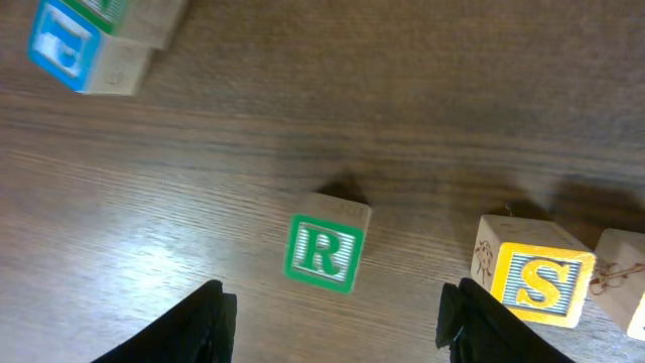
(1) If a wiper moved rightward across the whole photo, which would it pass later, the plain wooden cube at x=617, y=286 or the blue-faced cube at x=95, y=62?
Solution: the plain wooden cube
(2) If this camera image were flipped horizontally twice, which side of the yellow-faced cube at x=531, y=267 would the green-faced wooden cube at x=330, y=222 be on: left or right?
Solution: left
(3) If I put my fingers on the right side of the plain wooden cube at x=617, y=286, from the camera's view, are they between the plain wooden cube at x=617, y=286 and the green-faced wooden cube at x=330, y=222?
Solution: no
